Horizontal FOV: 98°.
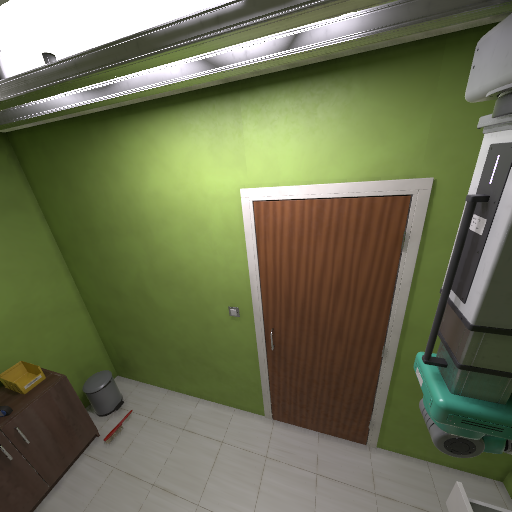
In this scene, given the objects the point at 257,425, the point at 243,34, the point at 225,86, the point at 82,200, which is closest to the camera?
the point at 243,34

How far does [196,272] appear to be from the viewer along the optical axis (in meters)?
1.64

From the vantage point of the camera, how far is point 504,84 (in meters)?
0.35

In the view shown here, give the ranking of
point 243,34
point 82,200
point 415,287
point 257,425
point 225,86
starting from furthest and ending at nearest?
1. point 257,425
2. point 82,200
3. point 415,287
4. point 225,86
5. point 243,34

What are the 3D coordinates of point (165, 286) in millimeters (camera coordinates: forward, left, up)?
(1799, 742, -250)

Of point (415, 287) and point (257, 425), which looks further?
point (257, 425)

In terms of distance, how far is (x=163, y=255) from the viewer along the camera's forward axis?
65.81 inches

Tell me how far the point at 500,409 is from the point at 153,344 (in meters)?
2.36

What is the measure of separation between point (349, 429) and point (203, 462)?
48.29 inches

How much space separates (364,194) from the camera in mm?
1093

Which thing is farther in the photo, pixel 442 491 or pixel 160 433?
pixel 160 433

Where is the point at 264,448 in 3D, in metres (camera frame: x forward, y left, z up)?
(1.853, -0.072, -1.627)

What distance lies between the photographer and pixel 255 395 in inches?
78.95

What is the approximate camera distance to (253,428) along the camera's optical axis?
2.00m

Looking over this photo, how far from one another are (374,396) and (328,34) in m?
1.98

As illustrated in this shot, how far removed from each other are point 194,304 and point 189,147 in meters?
1.15

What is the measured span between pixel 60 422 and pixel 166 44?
2547 millimetres

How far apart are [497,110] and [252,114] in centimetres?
97.3

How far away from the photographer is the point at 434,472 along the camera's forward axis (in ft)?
5.33

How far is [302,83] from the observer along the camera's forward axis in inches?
39.48

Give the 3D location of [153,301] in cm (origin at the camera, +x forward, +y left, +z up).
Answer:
(191.8, 89.7, -39.8)

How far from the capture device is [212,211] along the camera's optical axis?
139.8 centimetres
